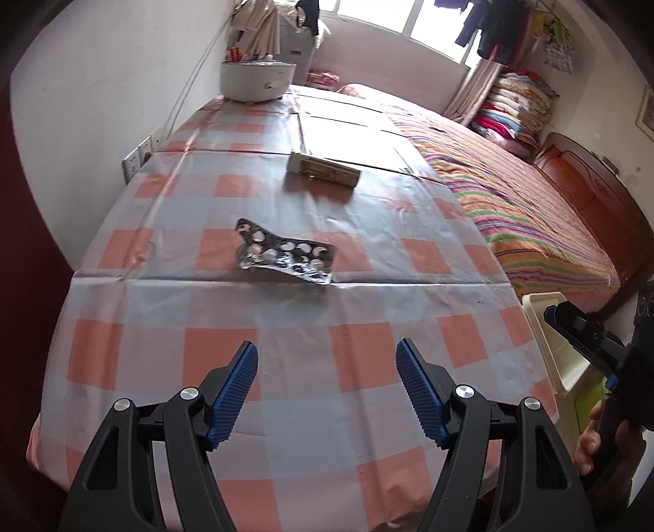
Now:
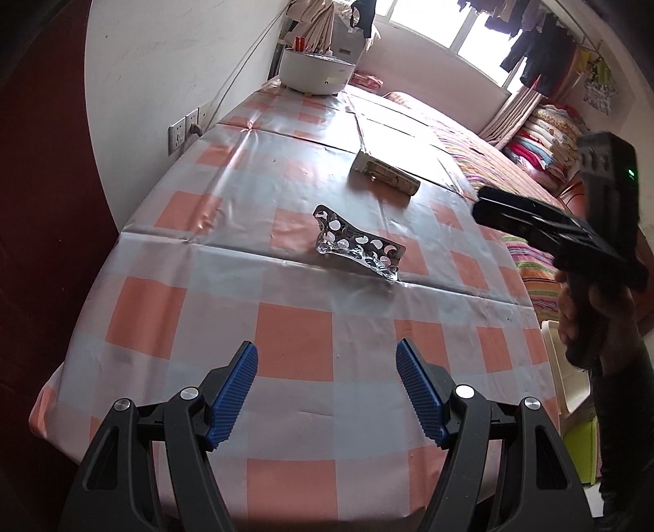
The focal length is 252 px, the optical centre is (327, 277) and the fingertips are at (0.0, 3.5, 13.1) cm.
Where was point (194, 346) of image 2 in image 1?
[133, 376]
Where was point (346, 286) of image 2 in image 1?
[273, 298]
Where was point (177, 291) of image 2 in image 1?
[116, 327]
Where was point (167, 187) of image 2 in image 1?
[107, 228]
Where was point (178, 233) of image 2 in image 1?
[116, 271]
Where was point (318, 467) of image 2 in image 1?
[254, 487]
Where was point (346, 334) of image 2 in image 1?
[273, 349]
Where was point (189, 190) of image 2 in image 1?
[126, 227]
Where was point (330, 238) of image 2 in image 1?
[256, 250]
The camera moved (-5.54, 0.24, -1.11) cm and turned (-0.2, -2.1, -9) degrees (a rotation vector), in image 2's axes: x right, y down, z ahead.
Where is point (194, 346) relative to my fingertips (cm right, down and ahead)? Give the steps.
Match in image 1: (133, 376)
Lens distortion: too large to triangulate
Depth by eye ≈ 14.7 cm
Right of the camera ≈ -8.8 cm
Down from the camera ≈ 4.6 cm
Offset = (right, down, depth) − fingertips = (-8.8, 4.6, 14.7) − (0.0, 3.5, 13.1) = (-8.8, 1.1, 1.6) cm
Between the fingers? no
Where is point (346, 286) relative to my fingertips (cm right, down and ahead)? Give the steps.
Match in image 1: (273, 298)
Lens distortion: small
Corrected for the turn = (273, 298) rotated by (0.2, 2.1, 9) degrees = (280, 289)
Disparity in x = 280 − 346 = -66 px
Pixels from centre = 280 − 327 = -47 px
Depth = (focal length × move right − pixels from centre × move ahead) ÷ disparity = (252 × (-5.54) − (-47) × (-1.11)) ÷ (-66) = (-1396.08 − 52.17) ÷ (-66) = -1448.25 ÷ (-66) = 21.9 cm
Right of the camera = (x − centre x) × depth ÷ focal length = (346 − 327) × 21.9 ÷ 252 = 1.7 cm
Down from the camera = (y − centre y) × depth ÷ focal length = (286 − 277) × 21.9 ÷ 252 = 0.8 cm
Offset = (right, down, depth) − fingertips = (1.7, 0.8, 21.9) − (0.0, 3.5, 13.1) = (1.7, -2.7, 8.8) cm
Between the fingers? no
